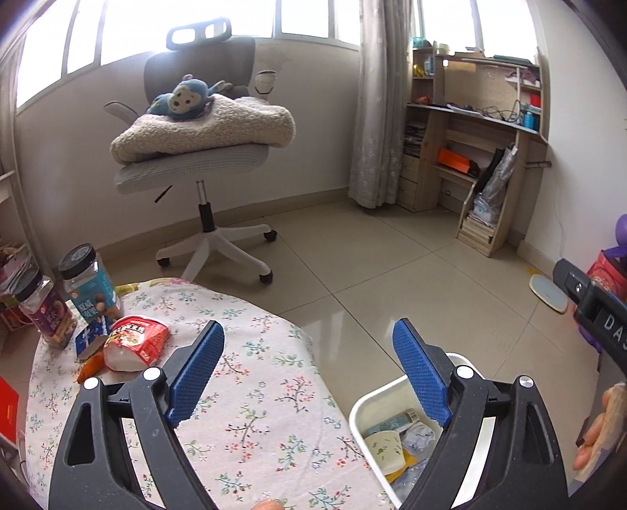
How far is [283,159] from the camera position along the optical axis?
1.306m

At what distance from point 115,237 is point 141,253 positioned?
0.200 metres

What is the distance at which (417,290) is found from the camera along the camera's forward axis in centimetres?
85.9

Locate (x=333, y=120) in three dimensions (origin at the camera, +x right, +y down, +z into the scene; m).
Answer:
(0.151, -0.853, 1.305)

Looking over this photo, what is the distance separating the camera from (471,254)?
41.75 inches

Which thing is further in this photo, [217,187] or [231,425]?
[217,187]

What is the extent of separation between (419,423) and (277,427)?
1.035 ft

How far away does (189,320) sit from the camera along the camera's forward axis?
400mm

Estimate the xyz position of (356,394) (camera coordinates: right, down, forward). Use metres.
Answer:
(0.122, 0.342, 0.538)

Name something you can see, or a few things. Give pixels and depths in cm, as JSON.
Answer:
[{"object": "floral-cloth bench", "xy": [251, 424], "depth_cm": 25.3}]

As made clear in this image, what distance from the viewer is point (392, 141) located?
1239mm

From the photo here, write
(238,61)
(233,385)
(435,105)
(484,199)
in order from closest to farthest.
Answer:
(233,385) < (238,61) < (484,199) < (435,105)

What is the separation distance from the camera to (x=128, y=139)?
1.520 feet

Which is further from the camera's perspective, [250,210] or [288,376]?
[250,210]

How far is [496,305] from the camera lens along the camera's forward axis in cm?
75.1

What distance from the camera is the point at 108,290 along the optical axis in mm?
349

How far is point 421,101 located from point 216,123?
59.96 inches

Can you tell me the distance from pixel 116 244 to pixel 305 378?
1.307 meters
